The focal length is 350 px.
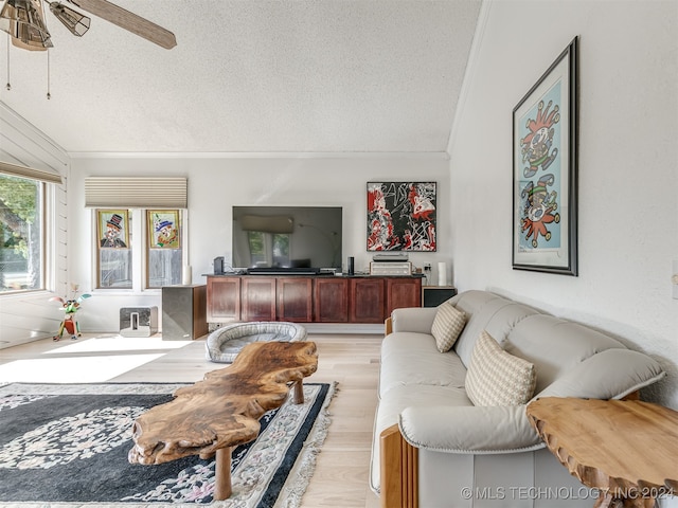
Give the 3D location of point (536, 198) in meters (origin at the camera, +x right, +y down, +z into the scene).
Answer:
(1.19, -0.33, 2.10)

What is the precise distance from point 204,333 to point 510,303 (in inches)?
154

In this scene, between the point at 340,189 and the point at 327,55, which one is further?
the point at 340,189

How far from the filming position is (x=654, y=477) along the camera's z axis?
0.70 meters

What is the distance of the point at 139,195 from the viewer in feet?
16.1

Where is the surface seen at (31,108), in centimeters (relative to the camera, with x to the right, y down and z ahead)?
(-367, -174, 417)

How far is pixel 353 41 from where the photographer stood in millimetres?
3262

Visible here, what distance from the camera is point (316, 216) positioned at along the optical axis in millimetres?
4723

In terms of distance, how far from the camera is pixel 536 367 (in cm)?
140

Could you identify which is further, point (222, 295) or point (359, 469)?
point (222, 295)

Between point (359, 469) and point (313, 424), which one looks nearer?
point (359, 469)

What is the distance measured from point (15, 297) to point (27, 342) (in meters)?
0.57

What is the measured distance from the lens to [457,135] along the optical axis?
4.28 metres

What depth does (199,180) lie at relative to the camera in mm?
4984

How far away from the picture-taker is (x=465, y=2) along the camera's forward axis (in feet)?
9.59

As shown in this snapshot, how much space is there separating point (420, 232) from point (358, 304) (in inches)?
51.5

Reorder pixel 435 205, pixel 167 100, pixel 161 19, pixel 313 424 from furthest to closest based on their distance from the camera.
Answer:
pixel 435 205 → pixel 167 100 → pixel 161 19 → pixel 313 424

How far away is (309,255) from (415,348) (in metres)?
2.52

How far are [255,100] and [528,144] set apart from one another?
298cm

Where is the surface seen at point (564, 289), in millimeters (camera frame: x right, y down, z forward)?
(1190, 188, 1850)

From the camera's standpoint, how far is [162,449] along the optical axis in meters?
1.31

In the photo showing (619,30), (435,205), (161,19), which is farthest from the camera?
(435,205)

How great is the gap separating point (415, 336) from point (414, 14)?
108 inches
